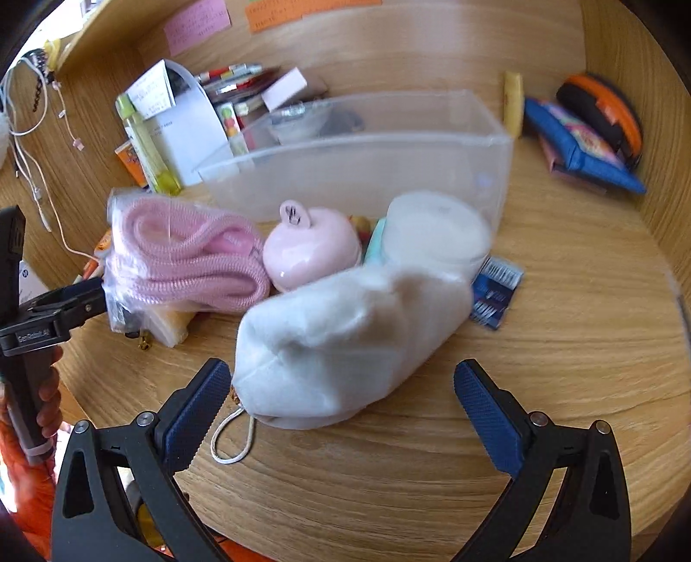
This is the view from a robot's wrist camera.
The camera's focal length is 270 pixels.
1. From the camera's viewpoint, is point [472, 291] closer in than point [145, 295]?
nope
2. Could you check if the white roll at [436, 229] is closer to the camera than 300 mm?
yep
3. Compare point [418, 371] with point [270, 182]: which one is closer to the camera?
point [418, 371]
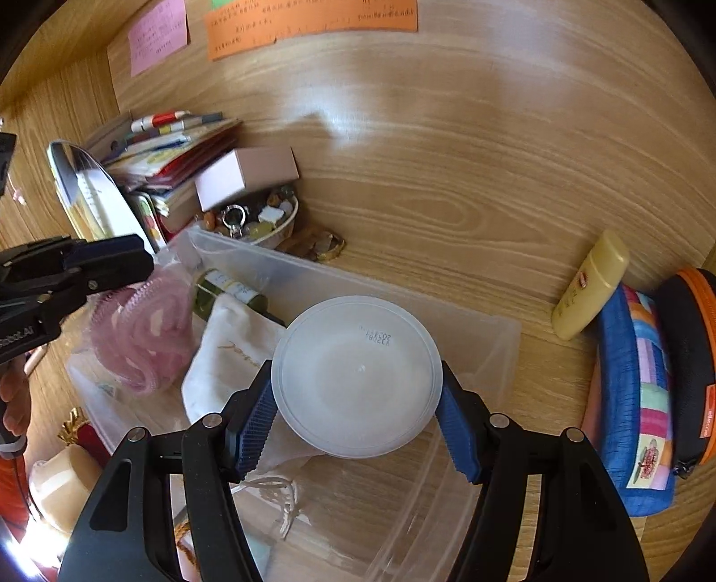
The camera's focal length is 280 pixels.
4. From the camera's viewpoint, is the yellow tube at [591, 287] closer in than the round white lidded tub at [358, 372]?
nope
5. Could you check if the dark green bottle at [228, 287] is closer to the camera than 100 mm?
nope
6. Compare the white drawstring pouch at [228, 354] with point [361, 348]: which one is closer to the camera?
point [361, 348]
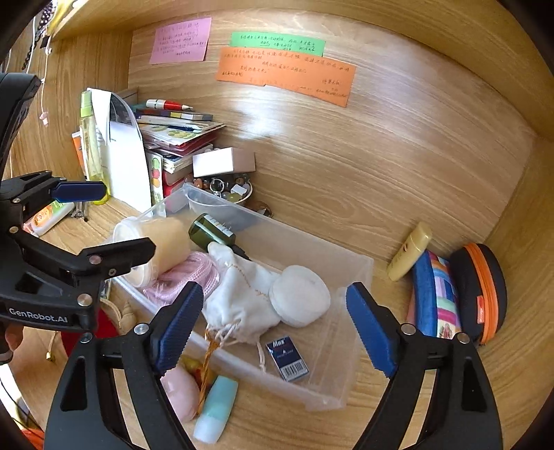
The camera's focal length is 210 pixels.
7. From the camera's viewpoint, is the small blue box at [287, 358] closer in than the teal tube at [216, 408]?
nope
8. Could you check if the dark green bottle at [213, 234] is closer to the camera than 150 mm?
nope
9. Compare the white drawstring pouch at [242, 294] with point [372, 227]: which one is closer to the camera?
the white drawstring pouch at [242, 294]
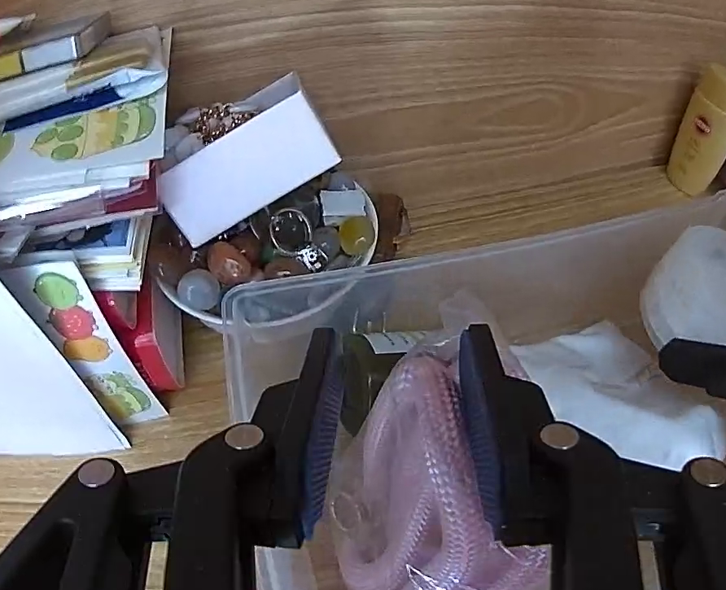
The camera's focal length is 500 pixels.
10. From the camera's viewpoint, is point [258, 116] closer in than point [422, 246]?
yep
11. Could you check if point [27, 136] is closer to the camera than 70 mm?
nope
12. Compare point [554, 63] with point [303, 452]: which one is closer to the camera?
point [303, 452]
